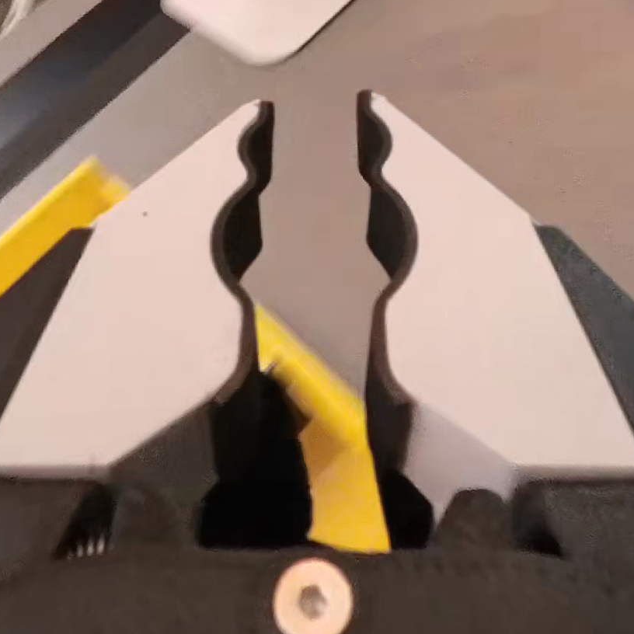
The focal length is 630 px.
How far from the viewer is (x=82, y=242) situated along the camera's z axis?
0.091 metres

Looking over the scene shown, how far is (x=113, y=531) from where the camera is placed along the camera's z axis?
0.210 feet

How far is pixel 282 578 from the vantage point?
0.058 meters

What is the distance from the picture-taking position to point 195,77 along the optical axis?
45.5 centimetres

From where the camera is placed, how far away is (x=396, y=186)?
10.1 cm

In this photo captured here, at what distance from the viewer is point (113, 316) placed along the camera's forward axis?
0.081 meters

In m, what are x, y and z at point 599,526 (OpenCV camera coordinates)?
(0.026, 0.018, 0.064)

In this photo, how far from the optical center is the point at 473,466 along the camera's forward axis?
70 millimetres

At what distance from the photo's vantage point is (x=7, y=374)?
0.247 feet

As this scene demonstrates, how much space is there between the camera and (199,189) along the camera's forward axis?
0.327ft

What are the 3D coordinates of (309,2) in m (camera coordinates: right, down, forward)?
(-0.007, -0.246, 0.443)
